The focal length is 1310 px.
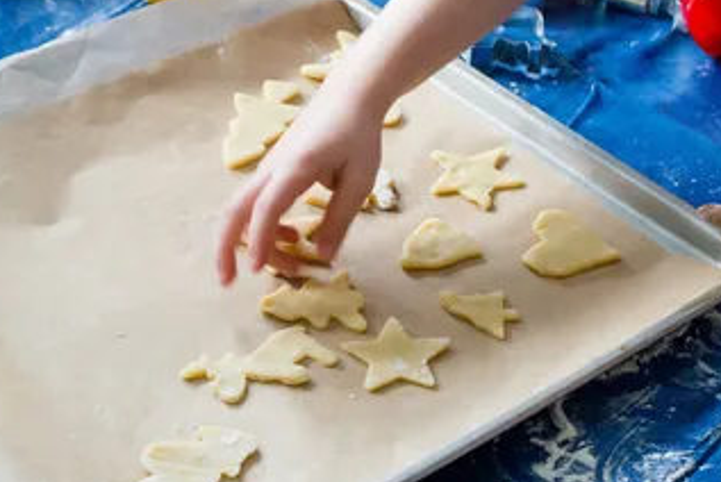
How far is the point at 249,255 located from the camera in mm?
866

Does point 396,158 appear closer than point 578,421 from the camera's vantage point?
No

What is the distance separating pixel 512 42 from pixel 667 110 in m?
0.15

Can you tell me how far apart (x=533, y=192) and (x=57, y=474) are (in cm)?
43

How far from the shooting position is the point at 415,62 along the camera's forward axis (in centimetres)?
90

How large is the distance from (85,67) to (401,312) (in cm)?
34

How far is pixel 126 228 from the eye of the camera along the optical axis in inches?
36.1

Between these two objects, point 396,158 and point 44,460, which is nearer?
point 44,460

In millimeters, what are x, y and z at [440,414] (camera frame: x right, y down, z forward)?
(49, 108, 813)

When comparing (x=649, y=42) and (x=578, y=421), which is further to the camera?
(x=649, y=42)

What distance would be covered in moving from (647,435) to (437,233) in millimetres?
203

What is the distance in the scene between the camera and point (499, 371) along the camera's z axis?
0.85 m

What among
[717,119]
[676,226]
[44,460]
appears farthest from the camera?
[717,119]

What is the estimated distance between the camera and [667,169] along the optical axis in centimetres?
109

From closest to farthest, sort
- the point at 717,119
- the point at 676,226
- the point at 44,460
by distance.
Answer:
the point at 44,460 < the point at 676,226 < the point at 717,119

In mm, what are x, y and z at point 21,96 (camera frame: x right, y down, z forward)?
(-263, -112, 1003)

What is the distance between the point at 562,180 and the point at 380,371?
0.84 ft

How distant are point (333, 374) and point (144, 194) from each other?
0.71 feet

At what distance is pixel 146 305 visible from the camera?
2.82 feet

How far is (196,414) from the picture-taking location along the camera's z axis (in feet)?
2.60

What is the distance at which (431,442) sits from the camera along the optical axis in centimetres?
79

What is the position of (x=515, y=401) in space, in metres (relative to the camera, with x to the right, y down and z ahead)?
(0.10, 0.10, 0.82)

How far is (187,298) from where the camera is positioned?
873 mm
